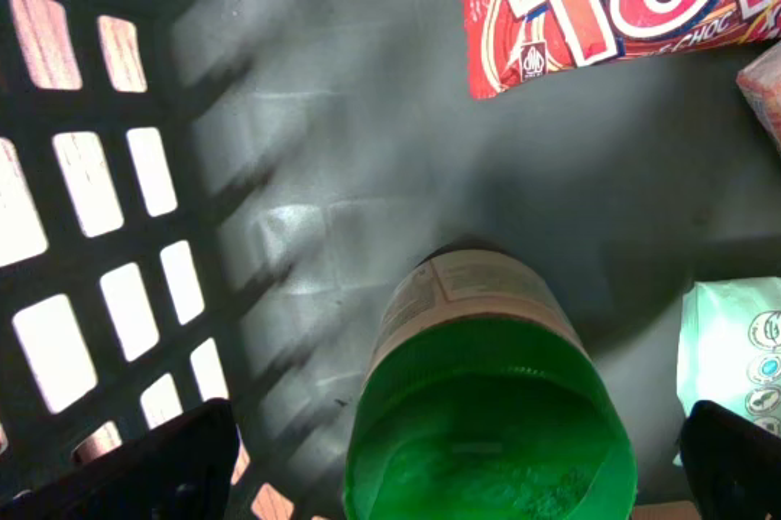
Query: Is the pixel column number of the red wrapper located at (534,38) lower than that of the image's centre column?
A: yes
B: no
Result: B
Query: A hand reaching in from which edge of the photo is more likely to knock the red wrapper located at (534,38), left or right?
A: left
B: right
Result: B
